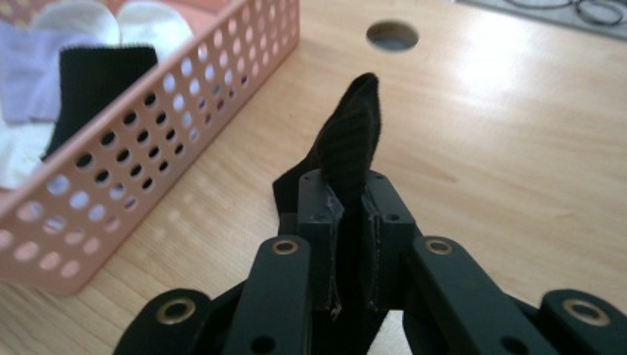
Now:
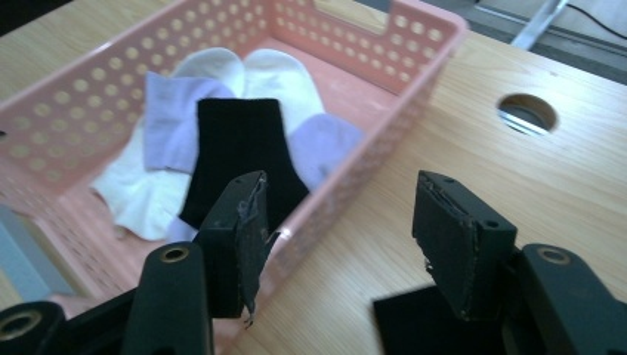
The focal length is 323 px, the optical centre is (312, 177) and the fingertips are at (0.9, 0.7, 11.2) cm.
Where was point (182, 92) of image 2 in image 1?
[45, 44]
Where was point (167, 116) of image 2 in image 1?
[27, 67]
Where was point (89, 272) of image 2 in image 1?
out of view
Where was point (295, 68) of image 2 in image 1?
[171, 19]
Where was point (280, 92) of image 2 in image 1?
[156, 40]
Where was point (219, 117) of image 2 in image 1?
[85, 65]
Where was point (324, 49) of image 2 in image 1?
out of view
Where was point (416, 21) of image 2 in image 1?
out of view
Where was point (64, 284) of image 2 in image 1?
out of view
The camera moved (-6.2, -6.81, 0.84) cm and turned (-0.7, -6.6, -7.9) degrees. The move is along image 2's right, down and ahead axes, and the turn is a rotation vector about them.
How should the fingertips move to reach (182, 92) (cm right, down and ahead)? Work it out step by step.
In image 1: (45, 44)
Lens distortion: small
Corrected for the turn = (45, 44) rotated by (0.7, 6.6, 7.9) degrees = (120, 20)
Parallax in y = 20 - 92 = -72 px
Pixels from centre = 20 - 177 = -157 px
Depth = (focal length · move down - pixels from centre · move ahead) / parallax = (323 · (-6.81) - (-157) · 0.84) / (-72) = (-2199.63 - (-131.88)) / (-72) = -2067.75 / (-72) = 28.7 cm
Right of the camera = (x - centre x) · depth / focal length = (182 - 312) · 28.7 / 323 = -11.6 cm
Down from the camera = (y - centre y) · depth / focal length = (92 - 177) · 28.7 / 323 = -7.6 cm
Offset = (right, down, depth) - fingertips = (-11.6, -7.6, 28.7) - (0.9, 0.7, 11.2) = (-12.5, -8.3, 17.5) cm
Is that point where the fingertips would close? no
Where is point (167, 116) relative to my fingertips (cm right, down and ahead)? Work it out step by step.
In image 1: (27, 67)
Lens distortion: small
Corrected for the turn = (27, 67) rotated by (0.7, 6.6, 7.9) degrees = (102, 39)
Parallax in y = 39 - 116 = -77 px
Pixels from centre = 39 - 177 = -138 px
Depth = (focal length · move down - pixels from centre · move ahead) / parallax = (323 · (-6.81) - (-138) · 0.84) / (-77) = (-2199.63 - (-115.92)) / (-77) = -2083.71 / (-77) = 27.1 cm
Right of the camera = (x - centre x) · depth / focal length = (167 - 312) · 27.1 / 323 = -12.2 cm
Down from the camera = (y - centre y) · depth / focal length = (116 - 177) · 27.1 / 323 = -5.1 cm
Offset = (right, down, depth) - fingertips = (-12.2, -5.1, 27.1) - (0.9, 0.7, 11.2) = (-13.1, -5.8, 15.9) cm
Is that point where the fingertips would close? no
